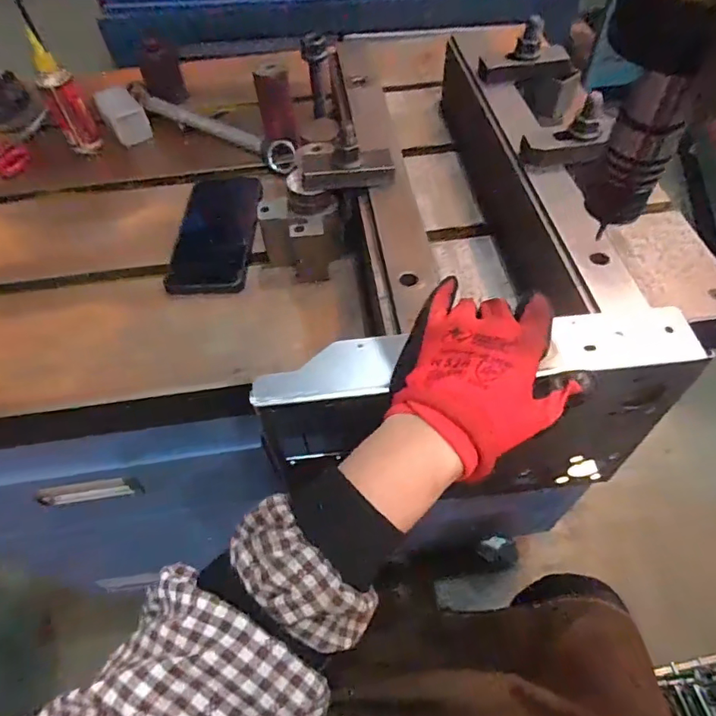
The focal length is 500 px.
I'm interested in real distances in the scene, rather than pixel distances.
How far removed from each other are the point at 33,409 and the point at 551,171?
0.507 metres

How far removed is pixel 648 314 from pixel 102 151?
2.163ft

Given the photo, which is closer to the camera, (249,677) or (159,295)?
(249,677)

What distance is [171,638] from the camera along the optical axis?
23.1cm

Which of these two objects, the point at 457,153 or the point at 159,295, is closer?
the point at 159,295

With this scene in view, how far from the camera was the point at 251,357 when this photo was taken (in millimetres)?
465

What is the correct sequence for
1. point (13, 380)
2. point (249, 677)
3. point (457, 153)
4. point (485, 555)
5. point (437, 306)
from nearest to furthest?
point (249, 677) < point (437, 306) < point (13, 380) < point (457, 153) < point (485, 555)

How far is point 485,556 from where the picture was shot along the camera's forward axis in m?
1.038

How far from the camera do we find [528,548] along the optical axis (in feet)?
3.588

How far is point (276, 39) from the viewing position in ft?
3.210

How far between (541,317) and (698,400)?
1179 mm

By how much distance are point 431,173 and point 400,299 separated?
278 mm

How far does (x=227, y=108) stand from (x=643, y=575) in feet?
3.995

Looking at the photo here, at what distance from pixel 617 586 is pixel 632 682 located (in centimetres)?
66.6

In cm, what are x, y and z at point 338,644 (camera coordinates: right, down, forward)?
(-1.0, 14.1, 24.8)

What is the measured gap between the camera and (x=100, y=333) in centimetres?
48.3

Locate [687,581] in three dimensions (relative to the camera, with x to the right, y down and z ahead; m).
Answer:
(0.715, 0.485, 1.092)

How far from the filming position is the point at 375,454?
11.05 inches

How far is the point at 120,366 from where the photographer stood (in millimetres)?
471

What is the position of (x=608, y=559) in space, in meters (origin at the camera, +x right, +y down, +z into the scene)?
(0.552, 0.443, 1.108)

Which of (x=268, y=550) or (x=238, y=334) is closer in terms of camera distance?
(x=268, y=550)

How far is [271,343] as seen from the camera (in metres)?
0.474

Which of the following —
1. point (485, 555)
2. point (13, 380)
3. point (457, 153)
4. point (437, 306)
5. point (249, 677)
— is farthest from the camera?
point (485, 555)
